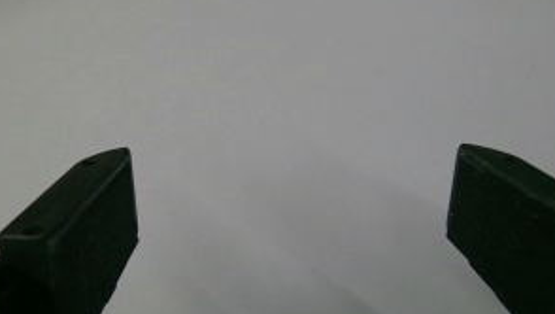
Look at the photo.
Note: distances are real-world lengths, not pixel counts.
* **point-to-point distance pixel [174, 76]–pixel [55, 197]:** 5.8 inches
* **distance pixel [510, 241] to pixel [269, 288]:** 3.1 inches
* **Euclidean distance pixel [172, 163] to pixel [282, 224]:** 2.1 inches
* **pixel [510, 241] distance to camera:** 3.2 inches
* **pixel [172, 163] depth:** 6.8 inches
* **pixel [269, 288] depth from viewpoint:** 5.4 inches
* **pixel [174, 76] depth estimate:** 8.2 inches
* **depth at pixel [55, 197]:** 2.8 inches
